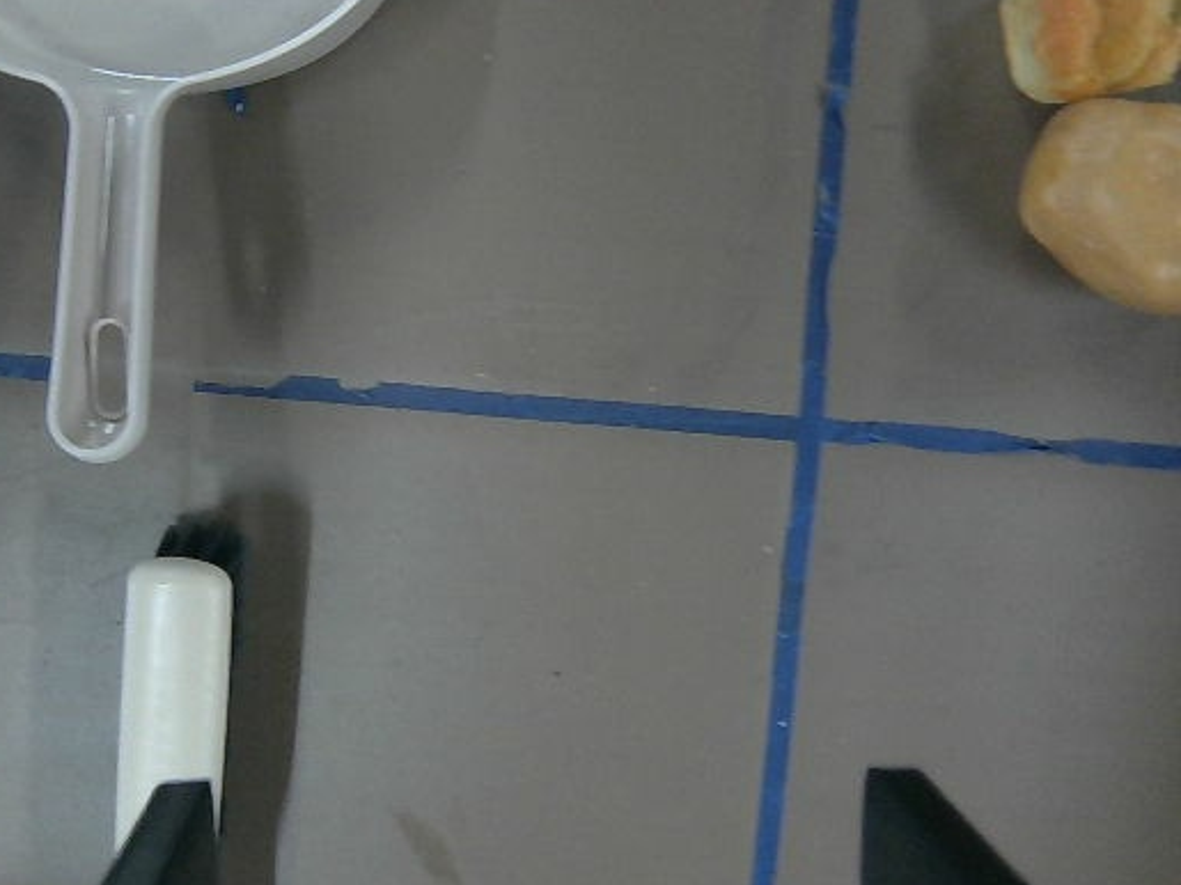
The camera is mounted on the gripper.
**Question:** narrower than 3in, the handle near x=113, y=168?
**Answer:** Yes.

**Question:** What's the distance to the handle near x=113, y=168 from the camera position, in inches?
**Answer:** About 14.5in from the camera.

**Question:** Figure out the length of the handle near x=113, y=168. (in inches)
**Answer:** 5.1in, roughly.

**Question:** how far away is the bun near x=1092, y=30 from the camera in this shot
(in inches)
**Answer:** Estimated at 14.8in.

